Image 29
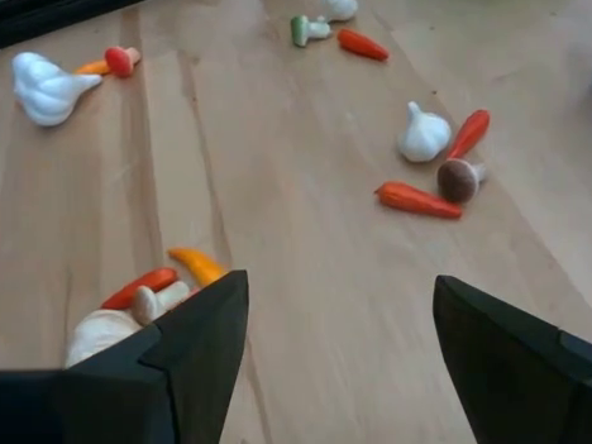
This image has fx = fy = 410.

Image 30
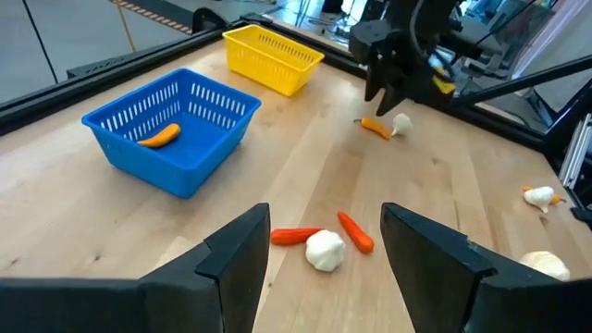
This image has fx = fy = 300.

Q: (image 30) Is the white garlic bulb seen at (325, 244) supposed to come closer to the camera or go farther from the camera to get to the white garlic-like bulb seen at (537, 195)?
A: farther
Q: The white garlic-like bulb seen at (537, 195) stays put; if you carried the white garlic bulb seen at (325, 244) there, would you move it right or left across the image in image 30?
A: right
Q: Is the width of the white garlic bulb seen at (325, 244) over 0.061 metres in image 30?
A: no
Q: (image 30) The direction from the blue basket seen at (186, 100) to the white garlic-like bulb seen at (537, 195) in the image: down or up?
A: down
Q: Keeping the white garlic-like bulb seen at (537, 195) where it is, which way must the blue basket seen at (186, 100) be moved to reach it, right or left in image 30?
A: right
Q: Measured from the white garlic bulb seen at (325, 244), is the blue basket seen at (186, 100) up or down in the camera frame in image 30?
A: up
